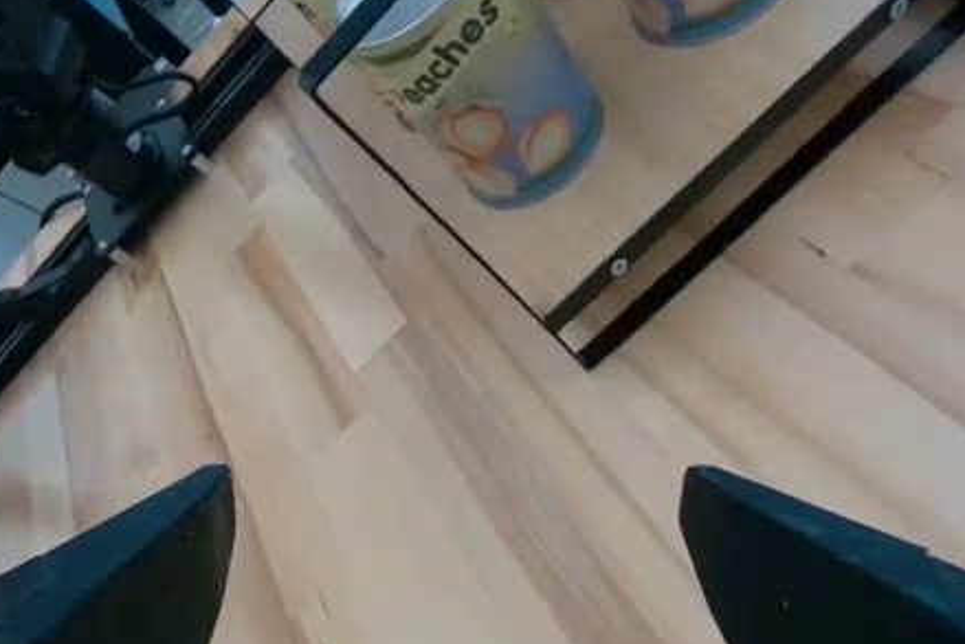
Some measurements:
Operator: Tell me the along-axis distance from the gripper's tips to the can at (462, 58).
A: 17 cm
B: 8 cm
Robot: A
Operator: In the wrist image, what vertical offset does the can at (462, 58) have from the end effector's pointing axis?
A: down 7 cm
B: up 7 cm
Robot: B
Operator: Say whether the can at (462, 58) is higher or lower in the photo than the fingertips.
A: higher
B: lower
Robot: A
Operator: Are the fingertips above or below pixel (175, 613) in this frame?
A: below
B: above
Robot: B
